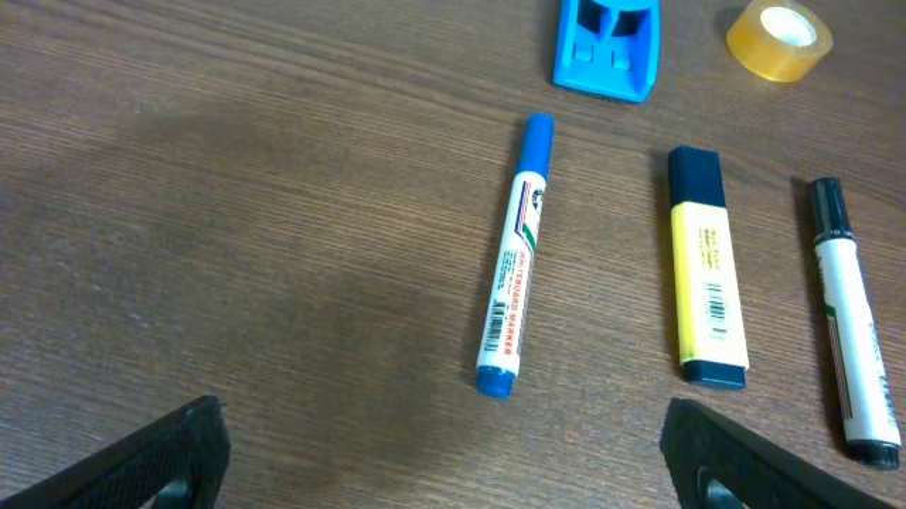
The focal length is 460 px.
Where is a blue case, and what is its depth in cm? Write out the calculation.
Pixel: (609, 41)
Opposite edges: (556, 46), (658, 52)
Apparent size = √((658 − 556)² + (52 − 46)²) = 102 px
Real size ≈ 5.5 cm
Distance = focal length × real size / apparent size = 460 × 5.5 / 102 = 24.8 cm
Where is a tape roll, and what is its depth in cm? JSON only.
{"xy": [779, 40], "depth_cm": 27.1}
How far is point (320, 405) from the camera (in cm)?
17.0
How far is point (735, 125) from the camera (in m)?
0.264
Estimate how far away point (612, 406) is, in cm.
18.2
